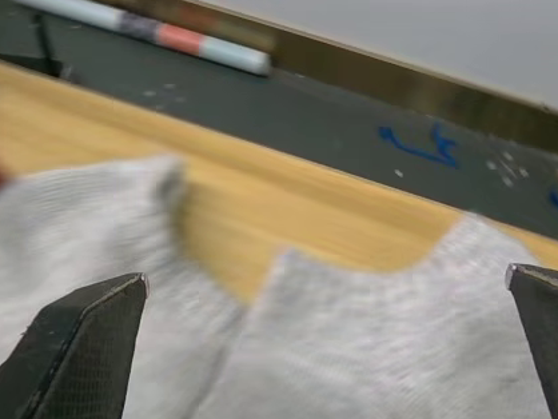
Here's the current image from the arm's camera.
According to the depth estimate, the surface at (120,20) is 105.0 cm from the camera.
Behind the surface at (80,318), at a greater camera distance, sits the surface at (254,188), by 12.7 cm.
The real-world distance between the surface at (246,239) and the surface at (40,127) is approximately 10.4 cm.
